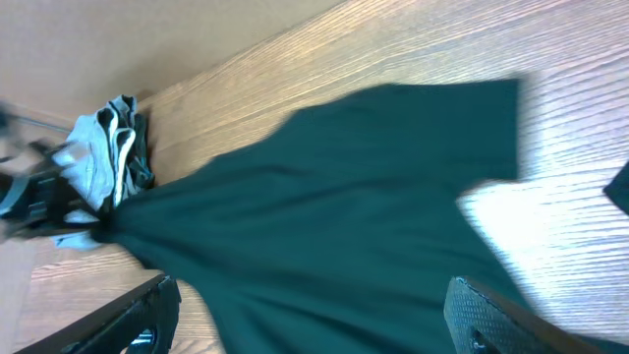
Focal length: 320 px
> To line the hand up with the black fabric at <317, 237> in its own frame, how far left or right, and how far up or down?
To line the gripper up with the black fabric at <317, 237> in its own frame, it should move 7 millimeters to the right and 192 millimeters down.
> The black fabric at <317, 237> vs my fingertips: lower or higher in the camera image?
The black fabric at <317, 237> is higher in the camera image.
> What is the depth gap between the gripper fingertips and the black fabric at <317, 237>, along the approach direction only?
298 millimeters ahead.
